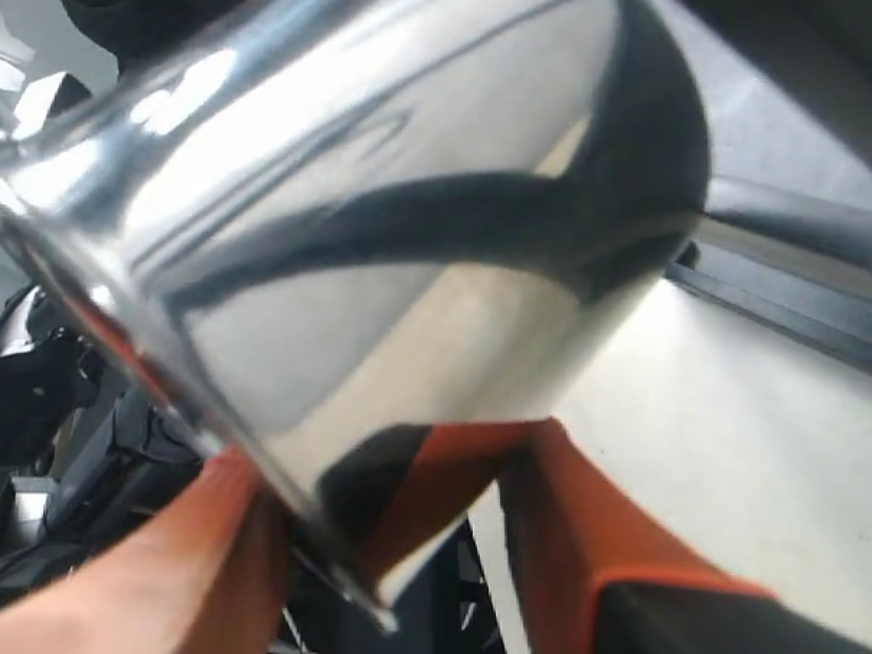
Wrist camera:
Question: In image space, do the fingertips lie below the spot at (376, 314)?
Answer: yes

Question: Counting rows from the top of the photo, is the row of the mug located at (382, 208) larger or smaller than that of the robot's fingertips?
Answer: smaller

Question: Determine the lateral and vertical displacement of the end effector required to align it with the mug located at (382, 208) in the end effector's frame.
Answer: left by 0.1 inches; up by 2.0 inches

